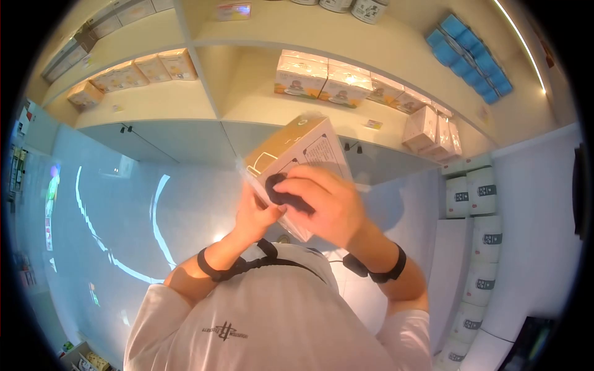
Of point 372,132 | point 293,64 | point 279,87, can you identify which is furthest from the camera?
point 372,132

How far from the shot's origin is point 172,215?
1522mm

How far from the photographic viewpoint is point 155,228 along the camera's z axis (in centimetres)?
174.5

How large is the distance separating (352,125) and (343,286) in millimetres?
1393

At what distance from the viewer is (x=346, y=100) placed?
0.66m

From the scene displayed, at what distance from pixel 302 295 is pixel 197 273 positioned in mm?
208

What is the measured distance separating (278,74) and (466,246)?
1965 millimetres

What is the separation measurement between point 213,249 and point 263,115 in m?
0.53

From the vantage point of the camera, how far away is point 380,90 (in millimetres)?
648

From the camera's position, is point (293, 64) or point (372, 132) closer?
point (293, 64)

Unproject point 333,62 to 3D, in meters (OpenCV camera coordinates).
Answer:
(0.129, -0.461, 0.551)

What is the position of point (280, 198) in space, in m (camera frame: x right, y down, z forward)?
(-0.022, 0.008, 0.242)

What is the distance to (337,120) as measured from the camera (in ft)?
2.26

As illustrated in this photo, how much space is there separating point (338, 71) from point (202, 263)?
682 mm

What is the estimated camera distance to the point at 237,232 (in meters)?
0.31

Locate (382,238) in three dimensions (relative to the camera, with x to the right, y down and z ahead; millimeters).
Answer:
(130, 71, 265)

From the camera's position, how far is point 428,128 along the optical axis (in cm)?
59.7

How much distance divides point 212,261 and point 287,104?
607 millimetres

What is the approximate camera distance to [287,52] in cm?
52.6

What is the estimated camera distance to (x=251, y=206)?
1.000 feet

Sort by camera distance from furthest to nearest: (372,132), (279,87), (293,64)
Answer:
(372,132)
(279,87)
(293,64)
